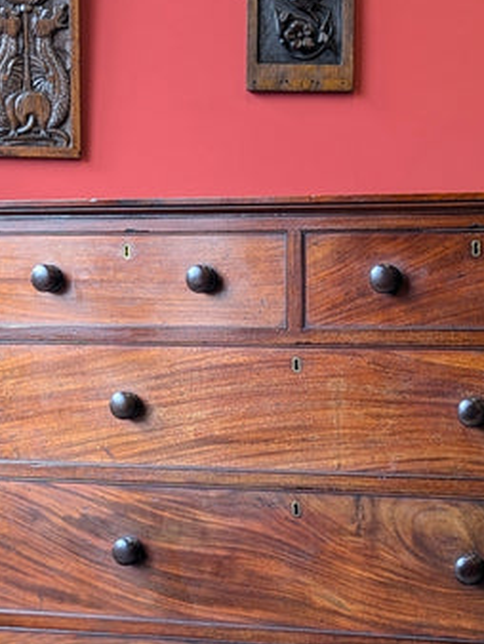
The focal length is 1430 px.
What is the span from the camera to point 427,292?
2356 millimetres

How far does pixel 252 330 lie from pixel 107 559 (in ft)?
1.60

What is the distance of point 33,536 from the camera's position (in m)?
2.59

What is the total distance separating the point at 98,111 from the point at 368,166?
660 millimetres

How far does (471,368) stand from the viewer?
233cm

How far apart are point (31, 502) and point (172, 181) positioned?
1152mm

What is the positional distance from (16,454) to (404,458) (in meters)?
0.72

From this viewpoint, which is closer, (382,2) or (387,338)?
(387,338)

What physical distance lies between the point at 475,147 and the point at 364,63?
329 millimetres

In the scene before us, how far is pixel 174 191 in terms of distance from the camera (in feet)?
11.5

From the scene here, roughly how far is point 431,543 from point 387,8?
157cm

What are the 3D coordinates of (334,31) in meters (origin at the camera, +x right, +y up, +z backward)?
(0.22, 0.68, -3.46)

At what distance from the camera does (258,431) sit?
245 centimetres

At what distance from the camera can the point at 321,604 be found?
2.40 m

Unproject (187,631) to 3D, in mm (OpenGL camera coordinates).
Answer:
(-96, -542, -2482)

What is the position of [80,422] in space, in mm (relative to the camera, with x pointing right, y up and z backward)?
(-286, -179, -2561)

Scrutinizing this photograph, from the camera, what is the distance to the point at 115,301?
2547mm

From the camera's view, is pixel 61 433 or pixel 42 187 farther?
pixel 42 187

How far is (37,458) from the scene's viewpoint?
2.59m

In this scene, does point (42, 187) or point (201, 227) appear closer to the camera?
point (201, 227)

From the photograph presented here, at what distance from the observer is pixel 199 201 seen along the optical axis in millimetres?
2455
